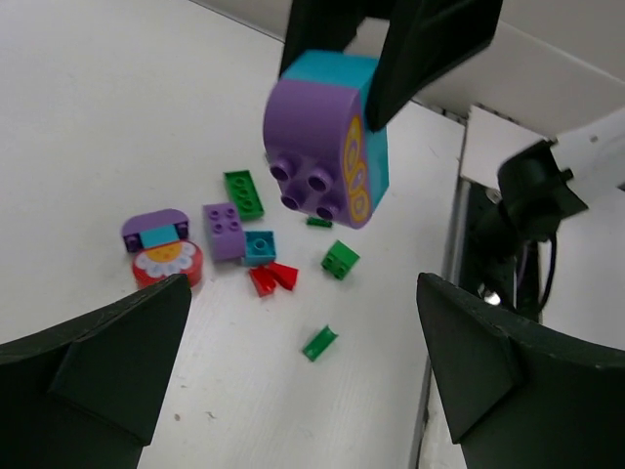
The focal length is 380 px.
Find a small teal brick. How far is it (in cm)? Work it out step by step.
Location: (259, 241)
Edges: (259, 232), (259, 265)
Size in the image = 265 − 232 = 33 px
True size ≈ 3.7 cm
Depth = focal length × true size ÷ size in the image = 380 × 3.7 ÷ 33 = 42.6 cm
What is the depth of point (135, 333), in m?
0.108
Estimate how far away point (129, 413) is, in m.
0.104
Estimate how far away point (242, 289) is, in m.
0.392
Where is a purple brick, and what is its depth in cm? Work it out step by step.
Location: (222, 220)
Edges: (219, 204), (231, 259)
Size in the image = √((231 − 219)² + (259 − 204)²) = 56 px
True size ≈ 5.8 cm
Depth = focal length × true size ÷ size in the image = 380 × 5.8 ÷ 56 = 39.4 cm
